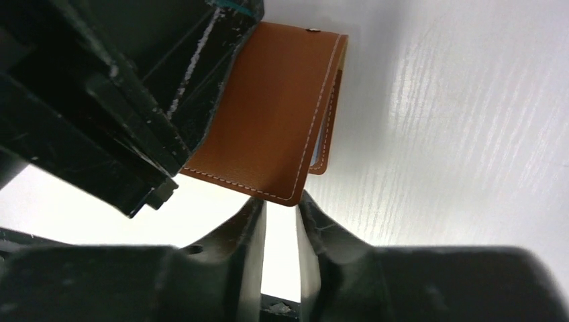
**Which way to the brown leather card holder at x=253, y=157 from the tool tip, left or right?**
left

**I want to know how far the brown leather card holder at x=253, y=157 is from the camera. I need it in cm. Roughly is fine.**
12 centimeters

